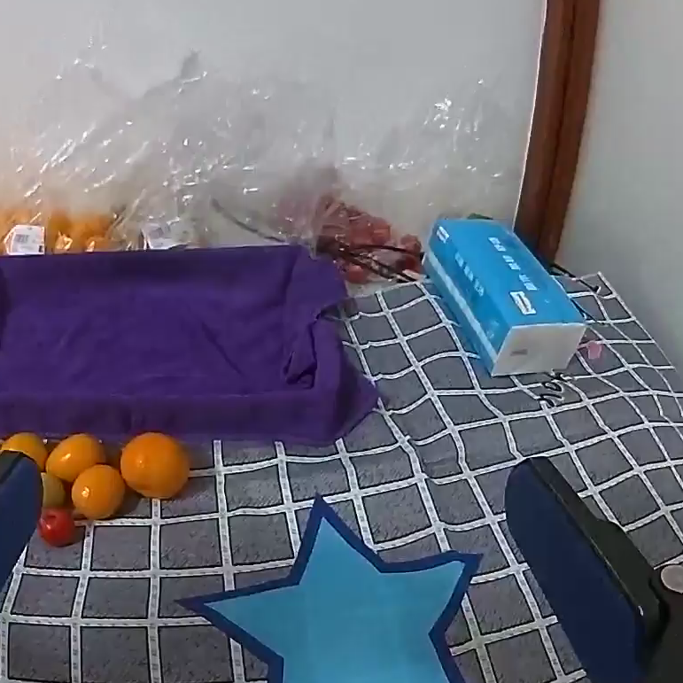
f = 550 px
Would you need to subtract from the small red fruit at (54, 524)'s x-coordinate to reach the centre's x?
No
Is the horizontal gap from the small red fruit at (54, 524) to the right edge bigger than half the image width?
Yes
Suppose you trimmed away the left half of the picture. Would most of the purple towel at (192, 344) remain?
No
